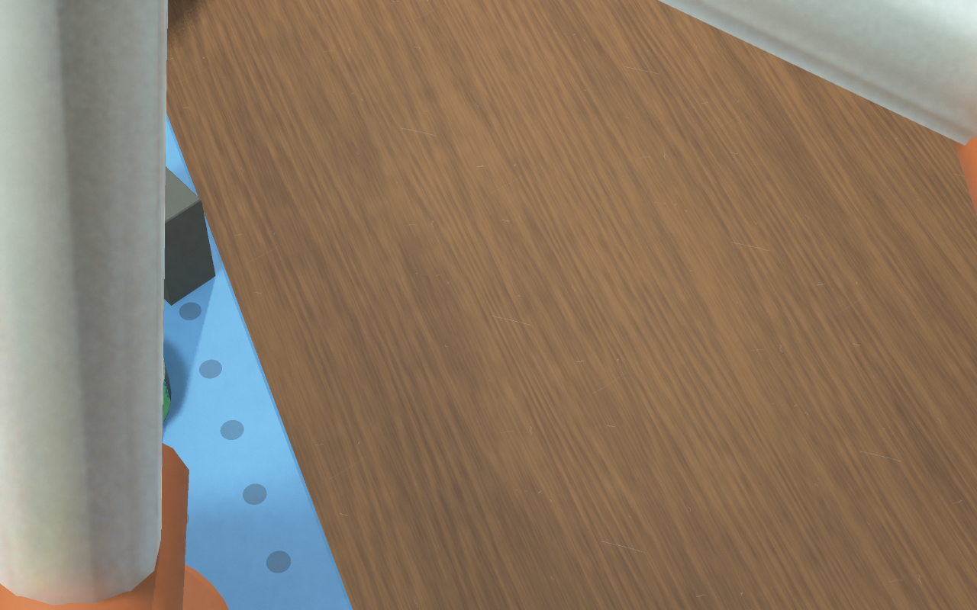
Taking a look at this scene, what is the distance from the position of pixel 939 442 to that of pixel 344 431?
0.619 m

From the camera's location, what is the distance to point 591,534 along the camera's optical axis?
1585mm

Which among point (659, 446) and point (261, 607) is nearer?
point (261, 607)

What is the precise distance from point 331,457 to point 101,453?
1.043 m

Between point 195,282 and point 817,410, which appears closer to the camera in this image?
point 195,282

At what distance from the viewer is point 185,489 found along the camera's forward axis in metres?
0.763

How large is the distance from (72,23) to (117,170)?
0.066 m

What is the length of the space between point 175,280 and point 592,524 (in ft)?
2.365

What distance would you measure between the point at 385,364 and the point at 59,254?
1.212m

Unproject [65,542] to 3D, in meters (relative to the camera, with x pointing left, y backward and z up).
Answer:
(0.169, -0.635, -0.095)

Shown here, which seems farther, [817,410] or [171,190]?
[817,410]

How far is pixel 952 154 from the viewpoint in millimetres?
1893

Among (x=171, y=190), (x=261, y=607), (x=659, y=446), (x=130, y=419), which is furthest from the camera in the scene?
(x=659, y=446)

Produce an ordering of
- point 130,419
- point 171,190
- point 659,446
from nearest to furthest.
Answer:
point 130,419
point 171,190
point 659,446

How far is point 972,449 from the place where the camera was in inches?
65.14

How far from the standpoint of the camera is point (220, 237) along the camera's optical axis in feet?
5.872

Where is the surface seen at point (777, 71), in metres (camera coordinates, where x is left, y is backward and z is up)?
(-0.356, -1.965, 0.289)

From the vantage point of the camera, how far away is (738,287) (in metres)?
1.769

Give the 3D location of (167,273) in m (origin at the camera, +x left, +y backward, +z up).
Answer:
(0.195, -0.966, 0.019)

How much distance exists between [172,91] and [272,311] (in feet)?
1.159

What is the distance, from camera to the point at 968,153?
443 millimetres

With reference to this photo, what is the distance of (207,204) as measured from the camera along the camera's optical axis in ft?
5.961

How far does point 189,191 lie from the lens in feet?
3.106
